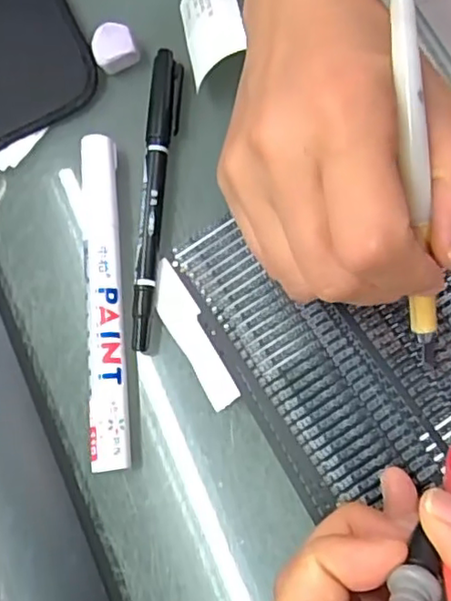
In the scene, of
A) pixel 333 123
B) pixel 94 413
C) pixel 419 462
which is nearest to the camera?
pixel 333 123

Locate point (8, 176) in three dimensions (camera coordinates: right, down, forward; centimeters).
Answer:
(-10.1, -5.8, 29.4)

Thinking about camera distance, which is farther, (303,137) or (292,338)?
(292,338)

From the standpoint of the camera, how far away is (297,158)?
17.9 centimetres

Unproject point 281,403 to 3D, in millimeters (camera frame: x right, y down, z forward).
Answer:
(21, 39, 230)

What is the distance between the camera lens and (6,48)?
303mm

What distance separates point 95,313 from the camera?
25.1cm

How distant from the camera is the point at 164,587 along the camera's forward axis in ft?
0.769

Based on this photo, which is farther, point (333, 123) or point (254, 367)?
point (254, 367)

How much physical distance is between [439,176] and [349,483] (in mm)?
113

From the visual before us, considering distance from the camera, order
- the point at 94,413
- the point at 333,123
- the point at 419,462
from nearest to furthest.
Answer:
the point at 333,123 < the point at 419,462 < the point at 94,413

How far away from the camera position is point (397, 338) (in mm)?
227

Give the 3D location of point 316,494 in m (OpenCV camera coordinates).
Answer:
(0.034, 0.071, 0.220)

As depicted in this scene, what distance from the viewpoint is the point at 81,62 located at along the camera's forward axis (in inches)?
11.75

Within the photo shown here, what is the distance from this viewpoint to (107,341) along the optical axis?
247mm

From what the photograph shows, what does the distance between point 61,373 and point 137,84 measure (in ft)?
0.462

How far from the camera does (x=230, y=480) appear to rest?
0.241m

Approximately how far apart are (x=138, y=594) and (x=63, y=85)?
0.746ft

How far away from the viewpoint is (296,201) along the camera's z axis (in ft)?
0.602

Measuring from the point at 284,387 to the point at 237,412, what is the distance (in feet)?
0.081

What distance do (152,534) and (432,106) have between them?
7.35 inches

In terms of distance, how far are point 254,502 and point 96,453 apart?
0.064 metres
